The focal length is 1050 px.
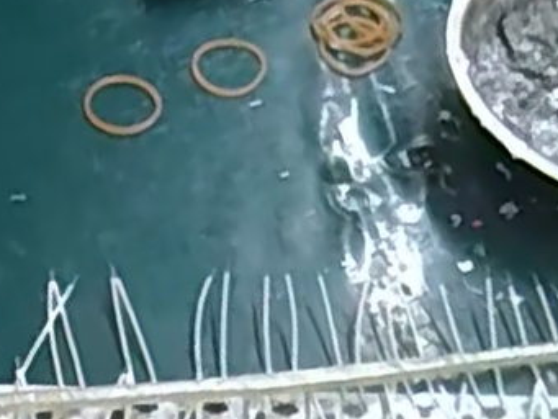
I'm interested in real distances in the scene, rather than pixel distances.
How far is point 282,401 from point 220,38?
0.163m

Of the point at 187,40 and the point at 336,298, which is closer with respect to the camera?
the point at 336,298

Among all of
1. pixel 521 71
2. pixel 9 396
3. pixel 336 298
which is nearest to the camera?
pixel 9 396

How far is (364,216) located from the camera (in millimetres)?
387

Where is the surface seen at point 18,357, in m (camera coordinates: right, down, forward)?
(-0.084, 0.048, 0.337)

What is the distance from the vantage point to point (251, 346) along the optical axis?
0.350m

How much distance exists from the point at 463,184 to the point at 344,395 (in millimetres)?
102

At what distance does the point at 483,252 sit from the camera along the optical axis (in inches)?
15.09

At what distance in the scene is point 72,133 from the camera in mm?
395

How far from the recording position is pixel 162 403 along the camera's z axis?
33.3 cm

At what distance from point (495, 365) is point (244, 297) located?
85mm

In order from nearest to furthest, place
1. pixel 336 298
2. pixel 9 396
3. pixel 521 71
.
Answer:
pixel 9 396 < pixel 336 298 < pixel 521 71

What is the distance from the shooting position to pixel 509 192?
1.308 feet

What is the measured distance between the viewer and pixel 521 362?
354 mm

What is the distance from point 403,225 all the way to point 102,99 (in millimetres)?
126

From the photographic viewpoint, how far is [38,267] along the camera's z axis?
0.359m

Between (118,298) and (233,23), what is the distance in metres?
0.142

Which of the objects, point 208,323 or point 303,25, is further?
point 303,25

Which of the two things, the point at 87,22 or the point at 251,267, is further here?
the point at 87,22

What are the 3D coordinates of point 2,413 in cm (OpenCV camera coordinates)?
(-8.6, 6.3, 32.4)

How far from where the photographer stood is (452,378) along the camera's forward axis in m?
0.350

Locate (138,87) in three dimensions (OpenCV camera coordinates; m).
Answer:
(-0.056, -0.048, 0.414)

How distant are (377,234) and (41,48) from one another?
159 mm
